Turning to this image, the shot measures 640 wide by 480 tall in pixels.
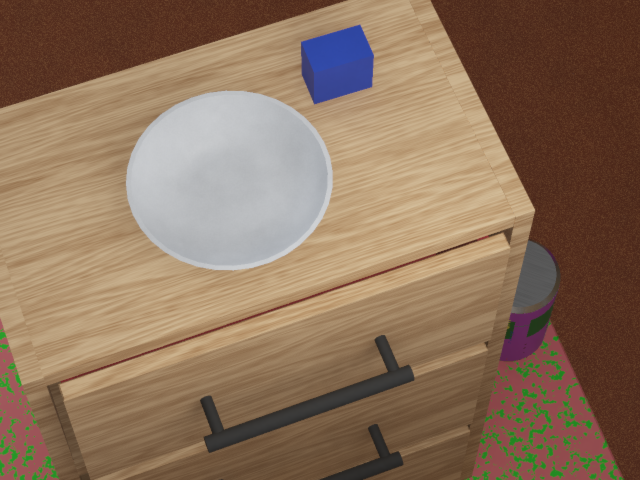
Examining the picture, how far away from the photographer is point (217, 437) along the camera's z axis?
3.536ft

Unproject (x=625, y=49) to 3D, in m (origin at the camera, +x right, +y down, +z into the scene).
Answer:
(0.442, -0.275, 2.469)

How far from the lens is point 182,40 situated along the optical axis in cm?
247.4

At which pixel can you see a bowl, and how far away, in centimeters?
(229, 180), 106.7 centimeters

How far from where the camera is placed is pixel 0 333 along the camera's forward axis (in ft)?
5.107

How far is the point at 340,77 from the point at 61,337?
240 mm

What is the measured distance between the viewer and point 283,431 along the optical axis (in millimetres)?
1197

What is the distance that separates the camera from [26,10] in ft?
8.197

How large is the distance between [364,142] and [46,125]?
203 mm

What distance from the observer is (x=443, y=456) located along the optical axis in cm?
137.7

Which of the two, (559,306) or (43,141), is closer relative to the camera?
(43,141)

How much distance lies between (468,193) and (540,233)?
127.8 centimetres

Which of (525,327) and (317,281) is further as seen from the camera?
(525,327)

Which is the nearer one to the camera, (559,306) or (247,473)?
(247,473)

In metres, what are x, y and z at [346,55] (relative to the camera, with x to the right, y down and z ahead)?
(0.017, -0.116, 1.072)

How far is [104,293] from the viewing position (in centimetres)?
103.5

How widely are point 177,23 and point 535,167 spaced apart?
562 mm

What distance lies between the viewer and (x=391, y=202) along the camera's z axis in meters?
1.065
